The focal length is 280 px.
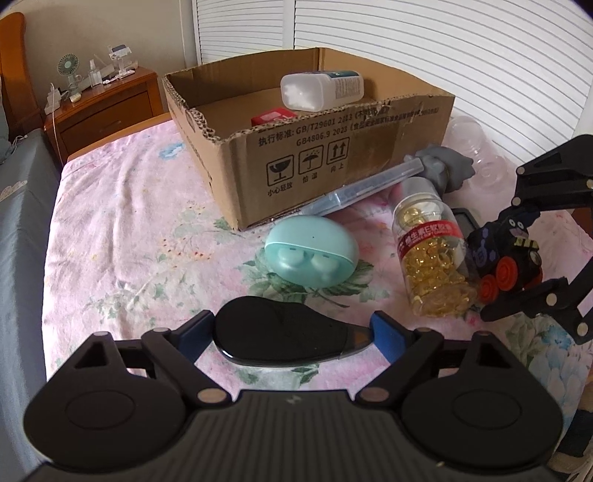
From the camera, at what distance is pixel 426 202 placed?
0.167 metres

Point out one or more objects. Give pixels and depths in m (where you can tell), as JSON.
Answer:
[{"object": "cardboard box", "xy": [334, 163], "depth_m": 0.199}, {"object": "small red pack", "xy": [272, 117]}, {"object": "clear tube", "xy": [367, 187]}, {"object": "wooden nightstand", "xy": [108, 104], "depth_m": 0.728}, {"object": "white bottle", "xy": [319, 91], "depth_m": 0.261}, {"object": "teal earbud case", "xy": [311, 252], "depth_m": 0.164}]

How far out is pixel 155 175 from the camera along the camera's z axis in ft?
0.812

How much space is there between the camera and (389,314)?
16.1 cm

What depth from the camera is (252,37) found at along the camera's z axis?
30.83 inches

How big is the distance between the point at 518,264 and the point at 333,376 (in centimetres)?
12.0

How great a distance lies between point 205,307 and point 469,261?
0.163 meters

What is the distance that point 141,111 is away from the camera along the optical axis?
85.2 cm

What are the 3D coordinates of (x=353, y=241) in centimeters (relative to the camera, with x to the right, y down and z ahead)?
(3.8, -0.5, 17.3)

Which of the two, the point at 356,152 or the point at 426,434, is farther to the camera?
the point at 356,152

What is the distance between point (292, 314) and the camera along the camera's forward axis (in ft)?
0.473

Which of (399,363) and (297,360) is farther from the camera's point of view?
(297,360)

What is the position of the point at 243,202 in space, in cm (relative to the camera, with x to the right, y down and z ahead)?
(-3.3, -3.1, 17.6)

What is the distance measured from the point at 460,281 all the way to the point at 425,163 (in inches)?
4.08

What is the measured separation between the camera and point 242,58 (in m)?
0.311

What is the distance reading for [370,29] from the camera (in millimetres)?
469

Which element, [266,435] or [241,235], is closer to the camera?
[266,435]

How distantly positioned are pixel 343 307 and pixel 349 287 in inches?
0.58
